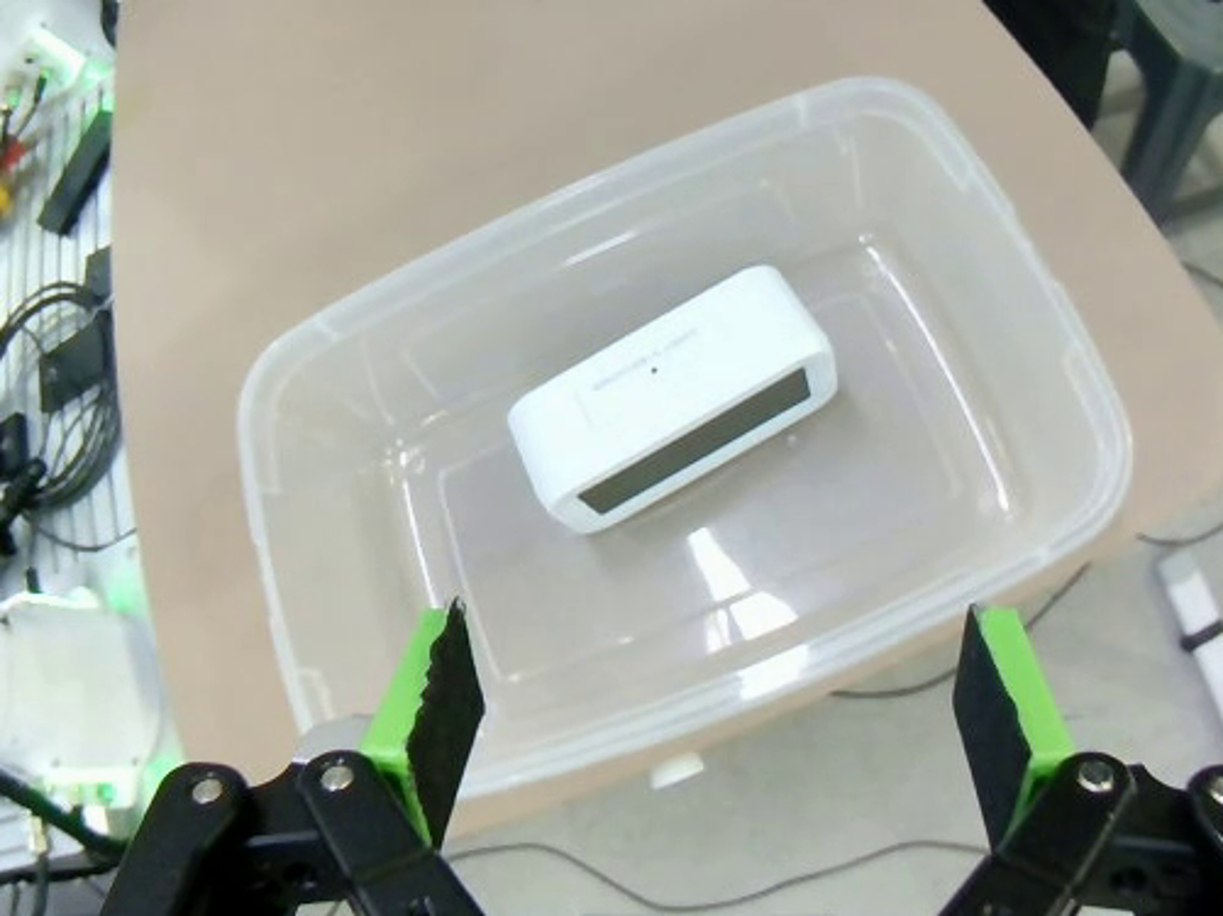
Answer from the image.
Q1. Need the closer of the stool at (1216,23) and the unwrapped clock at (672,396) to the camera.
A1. The unwrapped clock.

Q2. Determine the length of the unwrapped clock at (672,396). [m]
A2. 0.132 m.

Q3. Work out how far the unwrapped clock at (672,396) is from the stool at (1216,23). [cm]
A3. 107.9 cm.

